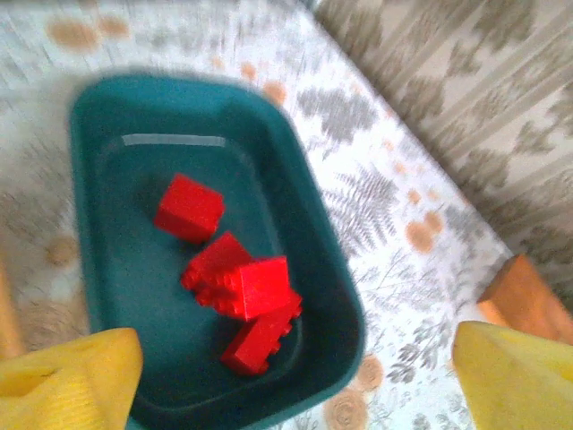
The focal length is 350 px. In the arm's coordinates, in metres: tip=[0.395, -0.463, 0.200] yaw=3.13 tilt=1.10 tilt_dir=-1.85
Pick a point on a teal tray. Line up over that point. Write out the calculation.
Teal tray: pixel (98, 179)
Spot straight below the gripper: (175, 402)
Error right in the image ≈ -0.084 m
Error up in the image ≈ 0.145 m
Image right, in the arm's axes = (cos(yaw), sin(yaw)) = (cos(3.13), sin(3.13)) = (-1.000, 0.012)
Image up, in the arm's axes = (-sin(yaw), cos(yaw)) = (-0.012, -1.000)
Move = error right * image right + error up * image up = -0.084 * (-1.000, 0.012) + 0.145 * (-0.012, -1.000) = (0.082, -0.146) m
Target = tip + move = (0.395, -0.463) + (0.082, -0.146) = (0.477, -0.609) m
Length of the move = sqrt(0.082^2 + (-0.146)^2) = 0.167 m
Lined up to begin with (within 0.02 m)? 0.167 >= 0.02, so no
